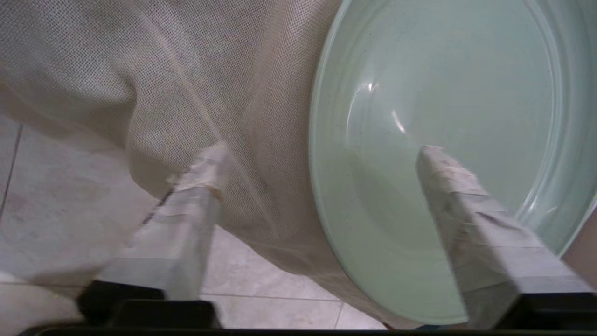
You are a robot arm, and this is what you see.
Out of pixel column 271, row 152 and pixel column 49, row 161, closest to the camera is pixel column 271, row 152.
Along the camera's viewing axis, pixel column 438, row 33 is 14.0 centimetres out.
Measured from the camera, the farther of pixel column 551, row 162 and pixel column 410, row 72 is pixel column 551, row 162.
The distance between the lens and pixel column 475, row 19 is 14.4 centimetres.
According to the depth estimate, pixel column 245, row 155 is 13.6 centimetres from the camera.
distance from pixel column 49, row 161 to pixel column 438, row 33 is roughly 57.6 centimetres
